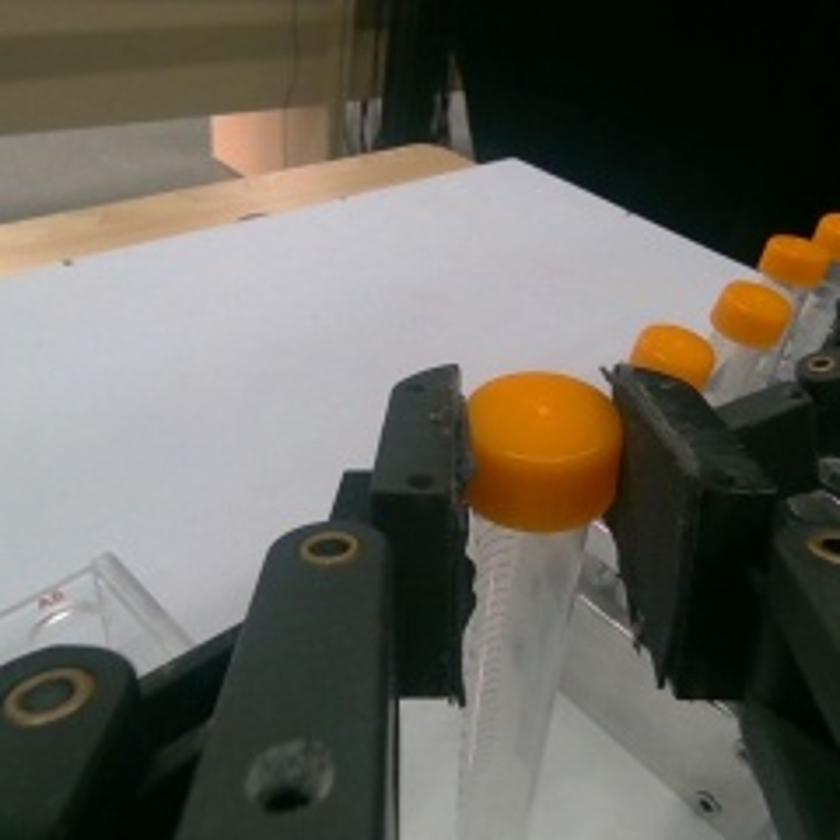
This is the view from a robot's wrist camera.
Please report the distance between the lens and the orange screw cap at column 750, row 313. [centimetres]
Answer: It's 21.9 cm away.
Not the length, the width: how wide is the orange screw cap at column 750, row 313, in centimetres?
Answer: 2.0 cm
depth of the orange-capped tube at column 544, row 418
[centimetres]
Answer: Maybe 8.8 cm.
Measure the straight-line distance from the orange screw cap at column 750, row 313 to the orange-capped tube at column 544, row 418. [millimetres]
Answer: Around 154 mm, point to point.
